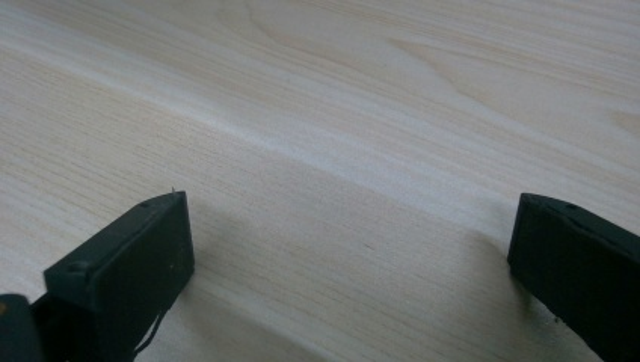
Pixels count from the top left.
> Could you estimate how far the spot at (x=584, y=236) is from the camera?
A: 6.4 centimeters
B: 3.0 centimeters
A: 6.4 centimeters
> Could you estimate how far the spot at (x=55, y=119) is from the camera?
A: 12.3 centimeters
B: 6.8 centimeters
A: 12.3 centimeters
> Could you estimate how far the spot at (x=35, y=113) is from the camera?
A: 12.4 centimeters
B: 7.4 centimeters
A: 12.4 centimeters
